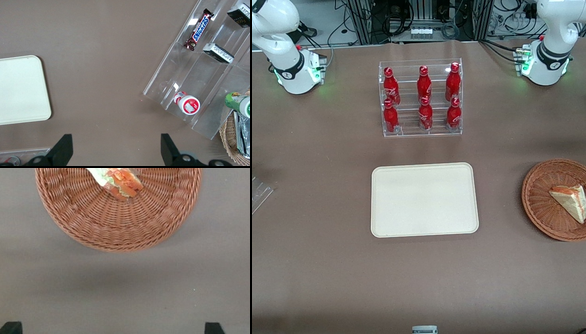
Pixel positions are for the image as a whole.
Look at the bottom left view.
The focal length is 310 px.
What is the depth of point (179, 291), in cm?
65.2
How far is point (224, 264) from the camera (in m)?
0.641
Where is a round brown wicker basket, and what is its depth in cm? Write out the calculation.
Position in the image: (156, 212)
Edges: (35, 168), (201, 168)
Size in the image = 201 − 35 = 166 px
True size ≈ 28.9 cm
Depth = focal length × true size / size in the image = 310 × 28.9 / 166 = 54.0 cm
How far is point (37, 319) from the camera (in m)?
0.662
